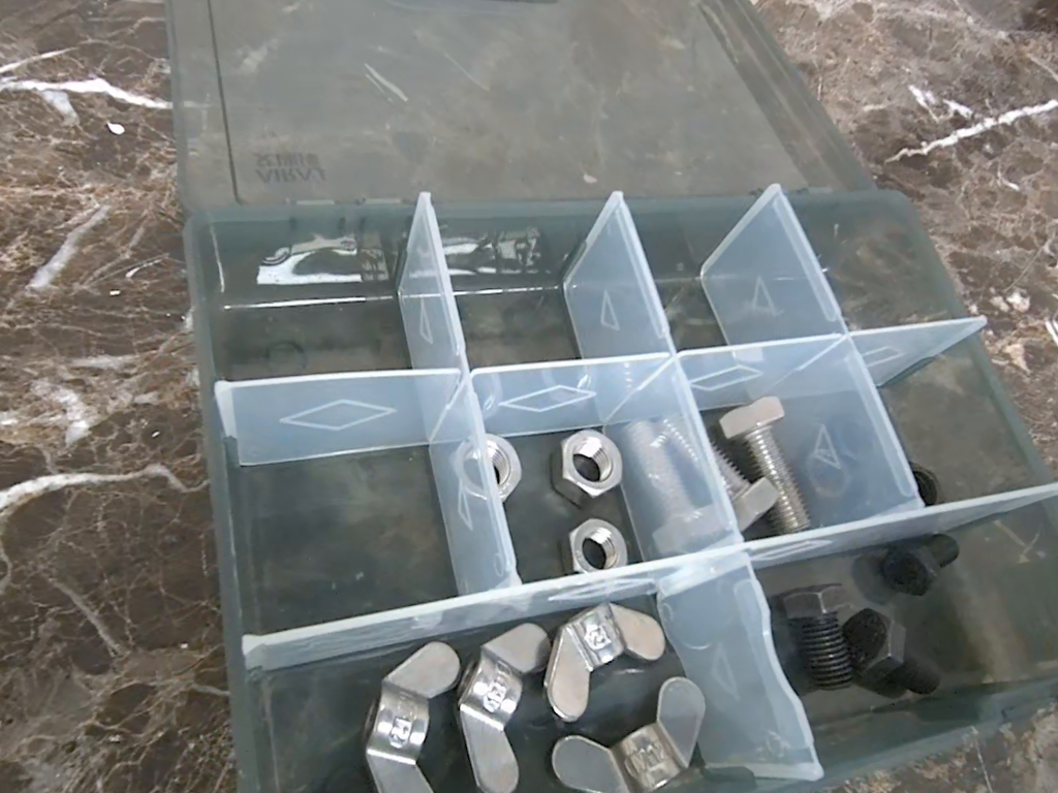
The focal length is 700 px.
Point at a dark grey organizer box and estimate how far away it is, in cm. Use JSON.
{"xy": [503, 64], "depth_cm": 34.7}
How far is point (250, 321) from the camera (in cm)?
26.1
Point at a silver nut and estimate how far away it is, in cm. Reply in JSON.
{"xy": [586, 461], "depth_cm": 27.3}
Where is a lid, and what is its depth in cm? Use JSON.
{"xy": [400, 52], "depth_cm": 33.5}
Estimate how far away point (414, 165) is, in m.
0.311
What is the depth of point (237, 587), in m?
0.182
